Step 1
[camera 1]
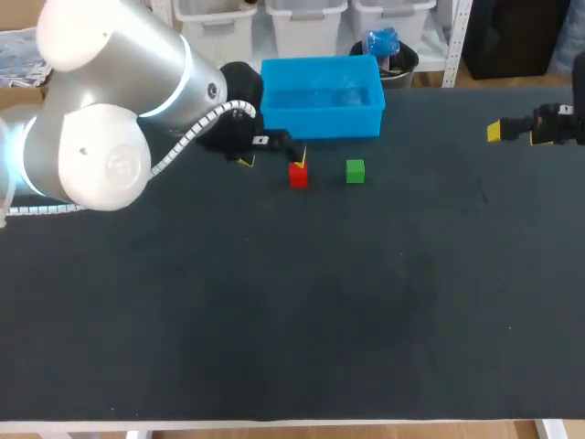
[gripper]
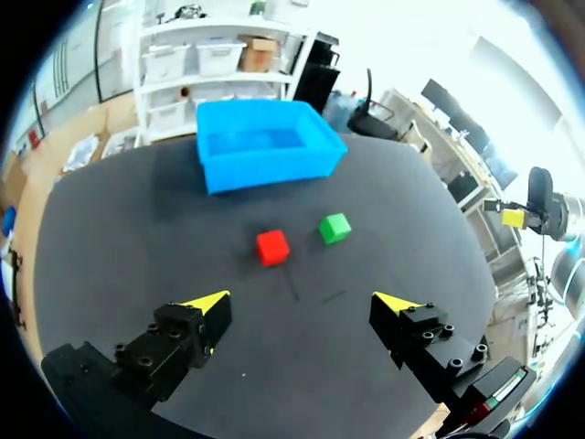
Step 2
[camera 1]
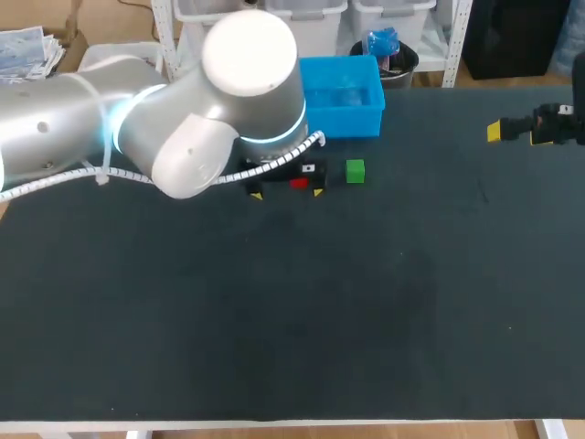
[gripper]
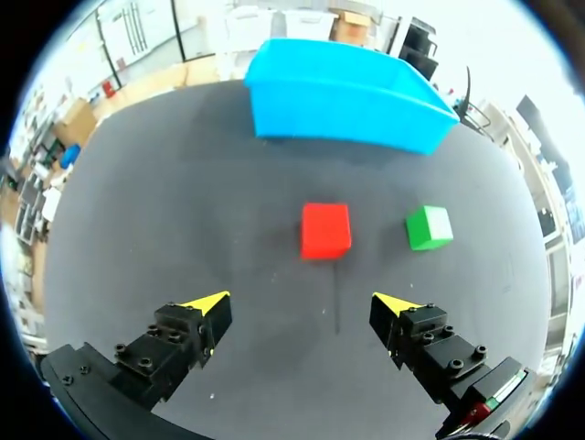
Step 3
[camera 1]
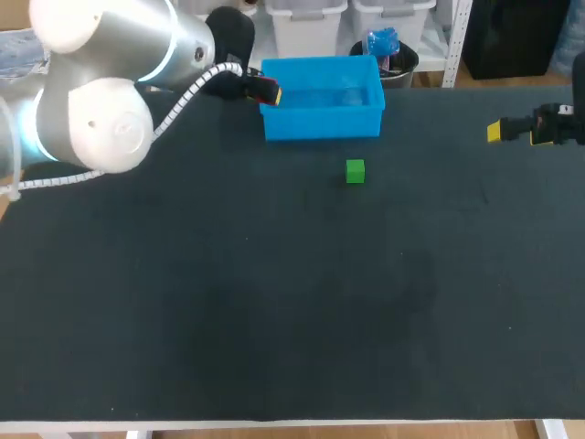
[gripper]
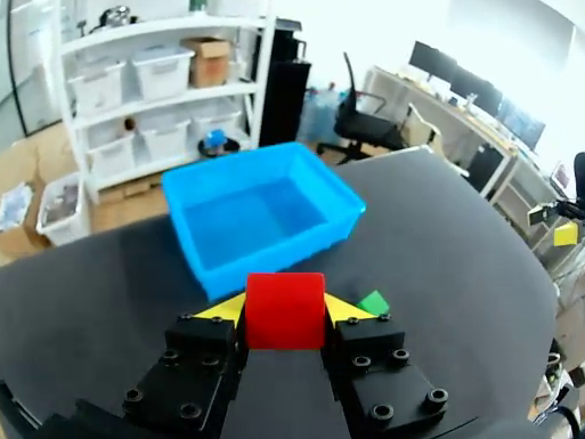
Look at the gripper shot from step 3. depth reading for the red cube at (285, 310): 99 mm
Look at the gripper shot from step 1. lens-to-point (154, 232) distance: 203 mm
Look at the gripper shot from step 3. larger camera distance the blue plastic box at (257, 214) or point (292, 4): Point (292, 4)
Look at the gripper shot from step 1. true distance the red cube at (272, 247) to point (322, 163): 173 mm
